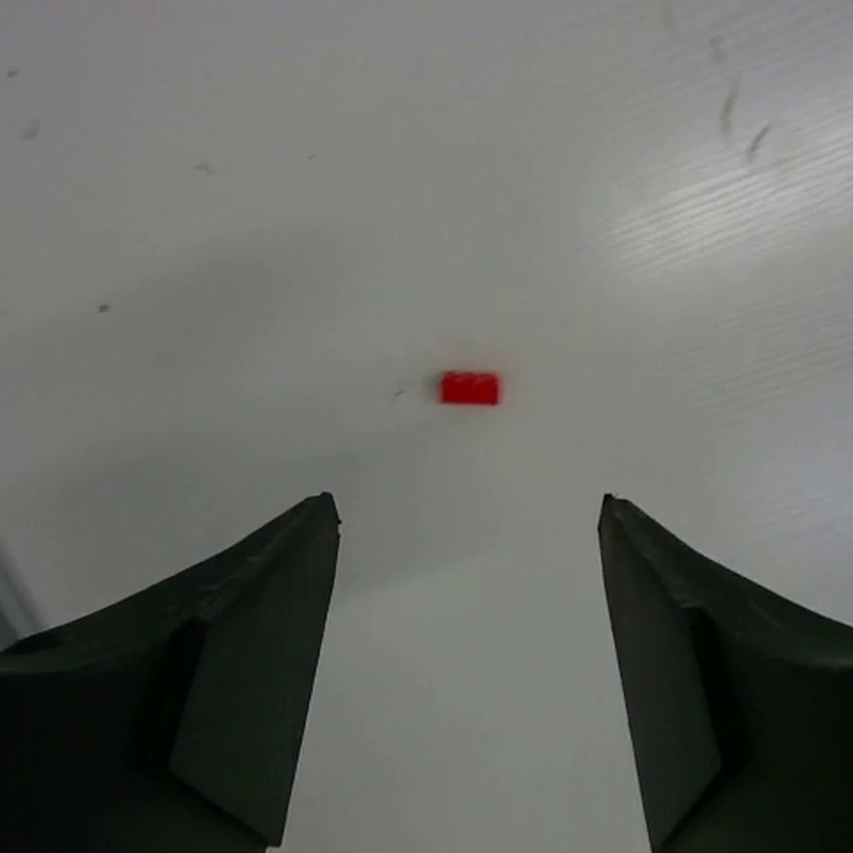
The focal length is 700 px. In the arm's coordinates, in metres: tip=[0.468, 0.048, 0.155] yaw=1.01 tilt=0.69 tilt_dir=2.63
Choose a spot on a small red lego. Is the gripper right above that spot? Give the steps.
Small red lego: at (461, 386)
Going straight down, the gripper lands at: (492, 410)
Offset right in the picture ~ -0.013 m
Offset up in the picture ~ 0.011 m
Picture right, in the arm's axes = (cos(yaw), sin(yaw)) = (cos(1.01), sin(1.01)) = (0.532, 0.847)
Picture up, in the arm's axes = (-sin(yaw), cos(yaw)) = (-0.847, 0.532)
Move = offset right * picture right + offset up * picture up = -0.013 * (0.532, 0.847) + 0.011 * (-0.847, 0.532) = (-0.016, -0.005) m
New position = tip + move = (0.468, 0.048) + (-0.016, -0.005) = (0.452, 0.043) m
Length of the move = sqrt((-0.016)**2 + (-0.005)**2) = 0.017 m
Lined up (within 0.02 m)? 0.017 < 0.02, so yes
